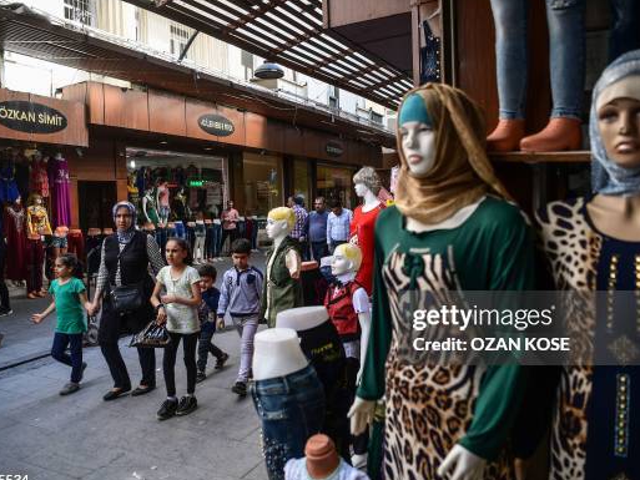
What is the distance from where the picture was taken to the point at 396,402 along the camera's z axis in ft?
6.12

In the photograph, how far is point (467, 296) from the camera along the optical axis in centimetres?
171

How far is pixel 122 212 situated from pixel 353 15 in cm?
296

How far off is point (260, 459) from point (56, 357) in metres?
2.90

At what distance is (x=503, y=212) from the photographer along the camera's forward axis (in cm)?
164

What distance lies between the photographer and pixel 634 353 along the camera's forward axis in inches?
58.7

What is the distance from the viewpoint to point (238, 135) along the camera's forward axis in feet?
53.2

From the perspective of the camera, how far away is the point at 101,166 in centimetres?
1356

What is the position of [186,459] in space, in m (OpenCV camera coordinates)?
(-1.03, 1.70, 3.96)

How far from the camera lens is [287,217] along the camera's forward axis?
15.3 feet

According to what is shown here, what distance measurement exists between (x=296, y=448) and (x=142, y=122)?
1188cm

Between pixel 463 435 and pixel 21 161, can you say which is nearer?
pixel 463 435

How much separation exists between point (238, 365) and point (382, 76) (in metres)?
5.28

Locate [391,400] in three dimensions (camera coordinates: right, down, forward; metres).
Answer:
(0.27, 0.60, 1.90)

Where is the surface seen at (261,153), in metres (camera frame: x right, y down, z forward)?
(-2.18, -3.20, 19.05)

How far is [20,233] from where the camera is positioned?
1054 centimetres

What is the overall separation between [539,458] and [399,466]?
0.59m

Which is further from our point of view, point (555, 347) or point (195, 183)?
point (195, 183)

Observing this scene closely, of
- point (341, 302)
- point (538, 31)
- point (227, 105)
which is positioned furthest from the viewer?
point (227, 105)

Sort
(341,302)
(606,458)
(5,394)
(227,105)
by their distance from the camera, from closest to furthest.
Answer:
(606,458) → (341,302) → (5,394) → (227,105)

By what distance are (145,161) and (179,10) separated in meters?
10.8

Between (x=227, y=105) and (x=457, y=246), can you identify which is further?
(x=227, y=105)

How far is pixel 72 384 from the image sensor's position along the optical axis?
18.1 ft
